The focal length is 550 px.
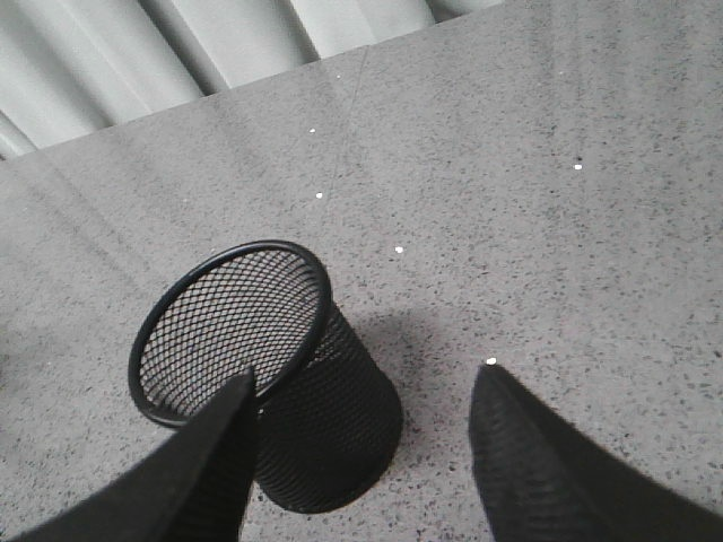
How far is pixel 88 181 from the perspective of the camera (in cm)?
62.0

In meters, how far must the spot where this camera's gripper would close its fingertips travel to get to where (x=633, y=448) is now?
0.158

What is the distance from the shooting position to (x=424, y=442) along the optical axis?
261 millimetres

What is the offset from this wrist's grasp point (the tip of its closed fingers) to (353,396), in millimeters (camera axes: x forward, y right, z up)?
(116, -6, -26)

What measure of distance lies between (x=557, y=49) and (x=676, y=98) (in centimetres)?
12.1

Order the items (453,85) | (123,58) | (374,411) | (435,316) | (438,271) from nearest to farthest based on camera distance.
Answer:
(374,411) < (435,316) < (438,271) < (453,85) < (123,58)

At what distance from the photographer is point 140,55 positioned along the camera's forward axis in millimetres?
630

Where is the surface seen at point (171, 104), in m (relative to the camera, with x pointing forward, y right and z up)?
(0.676, -0.236, 0.188)

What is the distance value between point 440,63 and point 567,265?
0.274m

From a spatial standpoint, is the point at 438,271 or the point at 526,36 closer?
the point at 438,271

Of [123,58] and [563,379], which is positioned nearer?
[563,379]

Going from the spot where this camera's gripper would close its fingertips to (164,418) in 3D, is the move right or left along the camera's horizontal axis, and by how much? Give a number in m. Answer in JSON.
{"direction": "left", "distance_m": 0.072}

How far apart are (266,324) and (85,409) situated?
0.169 m

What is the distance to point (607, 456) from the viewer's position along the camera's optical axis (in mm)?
78

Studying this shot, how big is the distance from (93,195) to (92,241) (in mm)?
91

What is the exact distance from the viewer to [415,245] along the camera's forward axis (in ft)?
1.160

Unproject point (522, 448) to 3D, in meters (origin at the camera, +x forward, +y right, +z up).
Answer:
(0.084, 0.024, -0.029)

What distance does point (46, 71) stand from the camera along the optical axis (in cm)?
67.9

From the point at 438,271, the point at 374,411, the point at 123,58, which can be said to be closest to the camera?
the point at 374,411

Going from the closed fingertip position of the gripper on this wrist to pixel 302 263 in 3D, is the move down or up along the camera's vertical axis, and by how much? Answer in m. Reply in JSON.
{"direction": "up", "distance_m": 0.030}

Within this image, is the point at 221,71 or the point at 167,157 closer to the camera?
the point at 167,157

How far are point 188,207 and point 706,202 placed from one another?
39.7 centimetres

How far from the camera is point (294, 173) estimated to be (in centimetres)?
47.0

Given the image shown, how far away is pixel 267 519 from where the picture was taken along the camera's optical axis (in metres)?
0.265

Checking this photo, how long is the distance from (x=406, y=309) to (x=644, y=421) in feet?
0.438

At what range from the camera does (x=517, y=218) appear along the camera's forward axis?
33.5cm

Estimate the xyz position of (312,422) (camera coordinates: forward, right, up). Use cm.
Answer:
(21.5, -2.1, -6.4)
